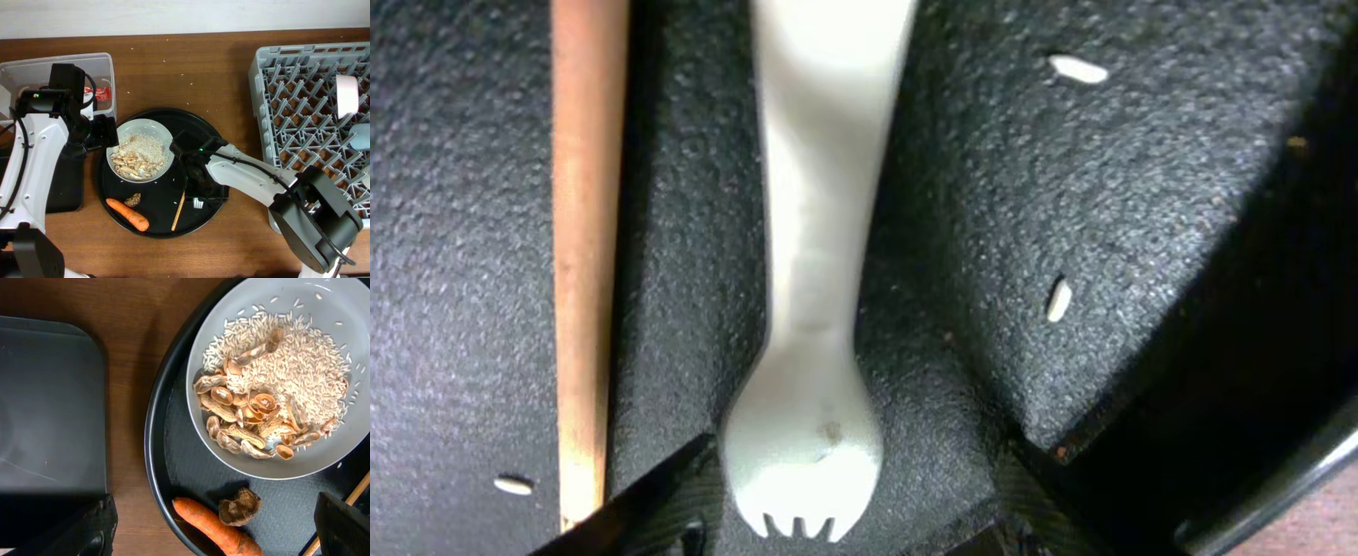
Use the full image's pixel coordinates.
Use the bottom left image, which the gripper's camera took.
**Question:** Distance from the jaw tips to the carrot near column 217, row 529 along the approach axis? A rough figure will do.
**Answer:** 0.10 m.

